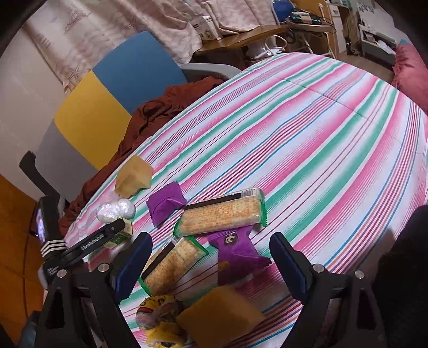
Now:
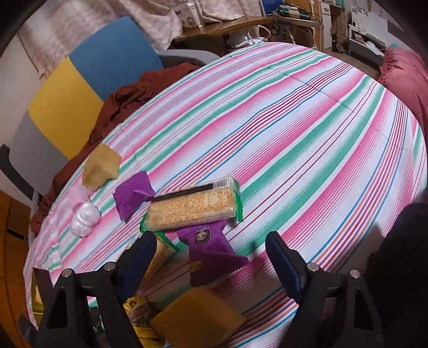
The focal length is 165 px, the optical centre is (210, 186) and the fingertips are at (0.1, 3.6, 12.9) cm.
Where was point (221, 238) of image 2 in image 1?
[248, 242]
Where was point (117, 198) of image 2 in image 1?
[150, 205]
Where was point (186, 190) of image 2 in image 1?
[216, 199]
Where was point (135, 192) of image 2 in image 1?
[168, 200]
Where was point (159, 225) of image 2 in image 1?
[191, 230]
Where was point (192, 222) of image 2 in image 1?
[221, 227]
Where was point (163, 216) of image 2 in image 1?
[195, 222]
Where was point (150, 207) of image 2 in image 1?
[183, 214]
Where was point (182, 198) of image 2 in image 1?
[212, 206]
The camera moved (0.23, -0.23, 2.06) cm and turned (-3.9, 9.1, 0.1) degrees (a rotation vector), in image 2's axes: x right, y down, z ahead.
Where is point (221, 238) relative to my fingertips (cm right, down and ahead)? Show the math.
In image 1: (248, 242)
Lens distortion: too large to triangulate
Estimated depth ≈ 14.1 cm
Right of the camera ≈ 1.0 cm
Down from the camera ≈ 4.7 cm
Offset = (right, down, depth) − fingertips = (1.0, 4.7, 14.1) − (0.1, 3.6, 12.9) = (0.9, 1.1, 1.2) cm
Between the fingers? maybe
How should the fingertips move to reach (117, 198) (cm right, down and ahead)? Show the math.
In image 1: (150, 205)
Lens distortion: too large to triangulate
Estimated depth ≈ 21.0 cm
Right of the camera ≈ -13.5 cm
Down from the camera ≈ 1.7 cm
Offset = (right, down, depth) − fingertips = (-13.5, 1.7, 21.0) − (0.1, 3.6, 12.9) = (-13.6, -1.9, 8.1) cm
Between the fingers? no
